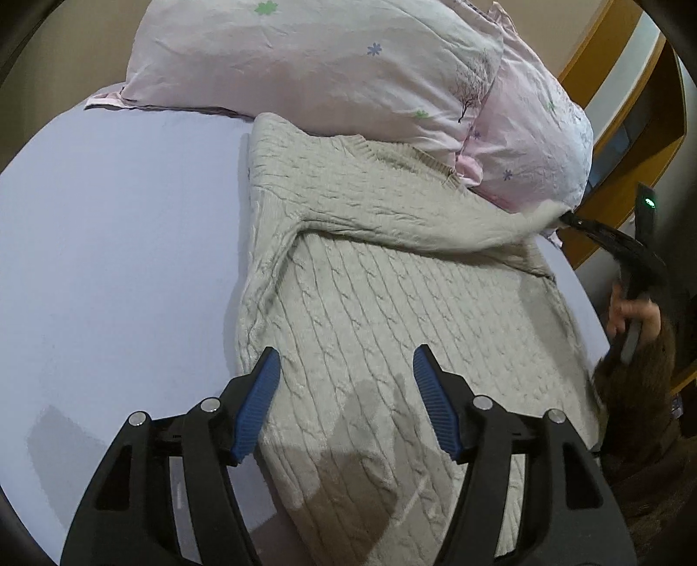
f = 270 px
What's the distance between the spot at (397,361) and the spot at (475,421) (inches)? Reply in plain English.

Going straight from the spot at (397,361) to the spot at (475,421) covers 2.8 in.

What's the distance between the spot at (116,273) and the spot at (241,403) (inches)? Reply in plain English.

Going straight from the spot at (116,273) to the spot at (241,403) covers 4.2 in.

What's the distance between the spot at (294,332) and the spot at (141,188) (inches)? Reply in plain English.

Going straight from the spot at (294,332) to the spot at (141,188) covers 5.8 in.

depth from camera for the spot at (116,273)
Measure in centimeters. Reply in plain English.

The spot at (116,273) appears at a camera distance of 10.6 cm.

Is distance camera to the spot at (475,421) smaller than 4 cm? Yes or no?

no

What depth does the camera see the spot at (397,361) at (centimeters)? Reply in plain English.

The depth of the spot at (397,361) is 13.8 cm.

